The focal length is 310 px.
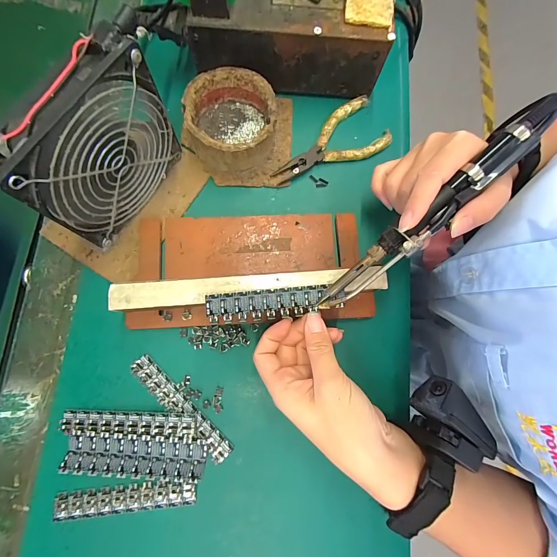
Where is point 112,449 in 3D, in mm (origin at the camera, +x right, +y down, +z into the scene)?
(-133, 137, 245)

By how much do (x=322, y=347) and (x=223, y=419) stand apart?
0.108 meters

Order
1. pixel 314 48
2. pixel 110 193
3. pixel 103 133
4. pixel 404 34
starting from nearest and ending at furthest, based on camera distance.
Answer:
pixel 103 133, pixel 110 193, pixel 314 48, pixel 404 34

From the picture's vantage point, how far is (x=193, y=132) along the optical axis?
26.4 centimetres

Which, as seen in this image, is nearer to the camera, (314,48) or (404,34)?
(314,48)

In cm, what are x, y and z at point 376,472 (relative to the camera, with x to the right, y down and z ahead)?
(6.2, 12.4, 19.7)

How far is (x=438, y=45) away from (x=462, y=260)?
1.788 m

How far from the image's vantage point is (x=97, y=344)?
0.874ft

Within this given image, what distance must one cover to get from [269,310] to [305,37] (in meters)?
0.236

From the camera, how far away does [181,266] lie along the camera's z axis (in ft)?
0.901

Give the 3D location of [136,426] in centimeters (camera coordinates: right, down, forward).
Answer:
(-11.6, 12.0, 24.8)

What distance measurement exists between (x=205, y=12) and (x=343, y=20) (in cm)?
11.6

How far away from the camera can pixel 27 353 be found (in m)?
0.263

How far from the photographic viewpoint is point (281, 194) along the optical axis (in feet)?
0.994

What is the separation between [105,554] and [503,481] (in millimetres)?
314

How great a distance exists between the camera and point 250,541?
24.3 cm

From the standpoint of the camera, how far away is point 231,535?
0.241m

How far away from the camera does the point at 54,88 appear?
173mm

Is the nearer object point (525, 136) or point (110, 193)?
point (525, 136)

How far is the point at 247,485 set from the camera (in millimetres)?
251

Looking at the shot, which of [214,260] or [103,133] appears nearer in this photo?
[103,133]

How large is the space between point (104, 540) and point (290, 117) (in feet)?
1.333

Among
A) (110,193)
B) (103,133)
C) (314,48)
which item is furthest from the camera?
(314,48)
